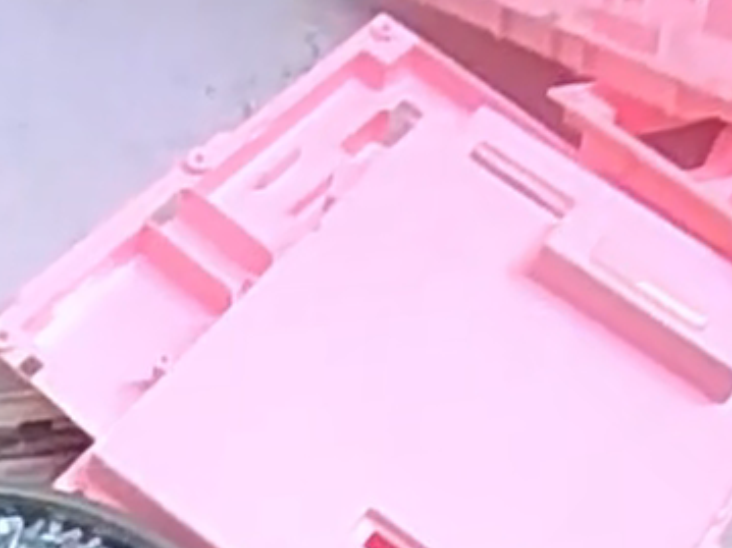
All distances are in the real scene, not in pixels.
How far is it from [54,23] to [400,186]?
0.532 ft

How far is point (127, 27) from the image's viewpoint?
0.525m

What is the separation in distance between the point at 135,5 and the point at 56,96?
66 mm

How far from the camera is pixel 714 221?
0.422 metres

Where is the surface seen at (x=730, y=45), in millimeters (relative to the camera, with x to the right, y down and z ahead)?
(113, -71, 504)

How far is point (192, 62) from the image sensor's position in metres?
0.509

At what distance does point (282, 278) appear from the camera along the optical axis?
1.279 ft

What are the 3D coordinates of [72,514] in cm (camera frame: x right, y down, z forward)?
(-6.5, 5.3, 35.2)

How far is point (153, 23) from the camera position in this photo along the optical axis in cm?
52.7

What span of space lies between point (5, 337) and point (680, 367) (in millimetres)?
161

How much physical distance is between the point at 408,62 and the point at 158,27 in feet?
0.346

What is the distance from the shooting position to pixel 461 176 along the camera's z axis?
41.9 cm

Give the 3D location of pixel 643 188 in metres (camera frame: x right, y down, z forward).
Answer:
(0.073, -0.023, 0.429)

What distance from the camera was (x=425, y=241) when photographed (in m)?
0.404

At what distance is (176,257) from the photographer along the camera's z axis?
0.408 metres

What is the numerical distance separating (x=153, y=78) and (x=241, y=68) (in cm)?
3.0

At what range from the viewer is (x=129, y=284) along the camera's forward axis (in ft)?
1.341
